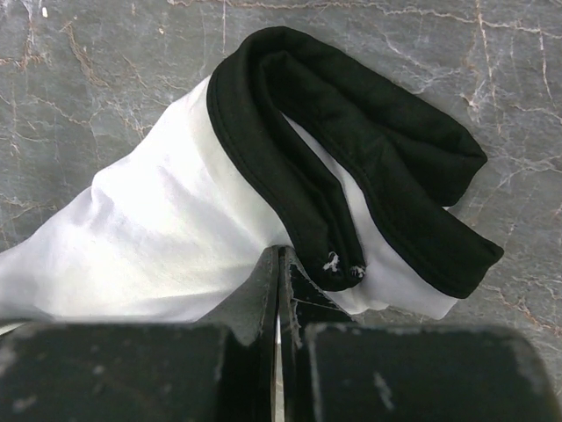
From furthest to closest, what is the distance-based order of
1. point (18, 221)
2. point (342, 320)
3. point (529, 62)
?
point (18, 221)
point (529, 62)
point (342, 320)

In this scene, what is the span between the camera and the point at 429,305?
0.462ft

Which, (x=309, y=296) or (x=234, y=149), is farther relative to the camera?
(x=234, y=149)

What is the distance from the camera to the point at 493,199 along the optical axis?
0.133 meters

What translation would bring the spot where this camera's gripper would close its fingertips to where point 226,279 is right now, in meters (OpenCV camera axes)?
(-0.021, 0.010, 0.000)

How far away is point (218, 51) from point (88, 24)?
0.191 feet

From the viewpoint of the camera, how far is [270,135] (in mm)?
134

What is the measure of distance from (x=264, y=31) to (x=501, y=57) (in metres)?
0.080

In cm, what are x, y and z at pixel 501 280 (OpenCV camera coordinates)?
(8.1, 2.5, 13.8)

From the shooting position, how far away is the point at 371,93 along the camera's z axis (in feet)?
0.432

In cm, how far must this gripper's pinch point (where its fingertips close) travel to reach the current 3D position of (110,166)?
7.7

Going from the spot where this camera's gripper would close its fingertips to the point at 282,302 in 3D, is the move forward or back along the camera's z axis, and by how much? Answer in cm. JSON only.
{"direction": "back", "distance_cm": 5.9}

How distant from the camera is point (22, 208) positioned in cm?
18.3

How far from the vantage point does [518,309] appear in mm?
139

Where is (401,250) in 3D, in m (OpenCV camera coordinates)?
(0.042, 0.014, 0.133)

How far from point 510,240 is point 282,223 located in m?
0.082

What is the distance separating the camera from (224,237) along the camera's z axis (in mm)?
145

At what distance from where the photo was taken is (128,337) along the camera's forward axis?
3.4 centimetres

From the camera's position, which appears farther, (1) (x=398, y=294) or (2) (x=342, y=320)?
(1) (x=398, y=294)

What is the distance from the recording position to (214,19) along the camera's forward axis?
14.3cm

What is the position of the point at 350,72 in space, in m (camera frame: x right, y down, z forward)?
(0.024, -0.048, 0.133)

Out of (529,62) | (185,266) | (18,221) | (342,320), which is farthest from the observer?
(18,221)

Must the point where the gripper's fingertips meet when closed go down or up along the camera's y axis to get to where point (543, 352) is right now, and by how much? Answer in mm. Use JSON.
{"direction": "down", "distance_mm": 36}

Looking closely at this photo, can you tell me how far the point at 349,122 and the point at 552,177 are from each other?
7.1 centimetres

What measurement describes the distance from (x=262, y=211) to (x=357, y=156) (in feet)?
0.131

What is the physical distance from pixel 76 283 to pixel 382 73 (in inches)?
5.64
